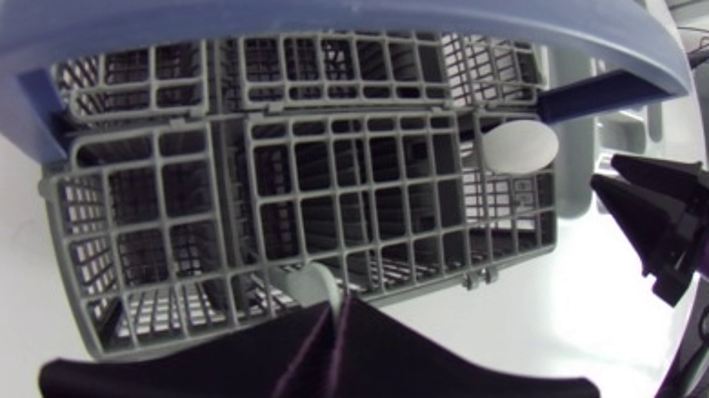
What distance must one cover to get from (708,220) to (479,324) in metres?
0.206

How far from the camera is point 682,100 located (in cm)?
58.4

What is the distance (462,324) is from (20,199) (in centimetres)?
33.6

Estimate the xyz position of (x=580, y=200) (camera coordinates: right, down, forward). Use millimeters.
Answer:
(220, 2, 358)

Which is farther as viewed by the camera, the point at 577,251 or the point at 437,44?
the point at 577,251

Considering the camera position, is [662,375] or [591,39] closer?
[591,39]

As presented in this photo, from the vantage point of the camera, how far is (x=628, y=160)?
11.11 inches

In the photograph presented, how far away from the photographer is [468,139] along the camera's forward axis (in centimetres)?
17.8

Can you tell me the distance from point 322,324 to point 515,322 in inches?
12.46

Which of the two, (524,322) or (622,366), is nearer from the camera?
(524,322)

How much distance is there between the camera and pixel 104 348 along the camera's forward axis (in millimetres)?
115

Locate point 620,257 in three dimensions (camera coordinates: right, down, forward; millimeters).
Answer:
(337, 73, 441)

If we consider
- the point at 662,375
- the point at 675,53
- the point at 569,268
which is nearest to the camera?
the point at 675,53

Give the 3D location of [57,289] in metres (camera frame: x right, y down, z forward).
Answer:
(-0.178, 0.054, 0.197)

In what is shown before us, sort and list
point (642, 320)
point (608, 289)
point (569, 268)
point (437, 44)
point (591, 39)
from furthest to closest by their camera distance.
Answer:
point (642, 320) → point (608, 289) → point (569, 268) → point (437, 44) → point (591, 39)

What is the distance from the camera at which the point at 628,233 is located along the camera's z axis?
23.9 centimetres

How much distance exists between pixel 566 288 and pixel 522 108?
10.97 inches

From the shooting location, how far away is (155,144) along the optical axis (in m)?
0.119

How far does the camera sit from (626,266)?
44.9cm

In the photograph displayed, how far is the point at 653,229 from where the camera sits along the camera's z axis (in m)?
0.219

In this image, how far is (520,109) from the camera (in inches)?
7.33

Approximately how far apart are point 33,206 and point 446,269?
0.234 meters

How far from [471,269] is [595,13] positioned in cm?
13.0
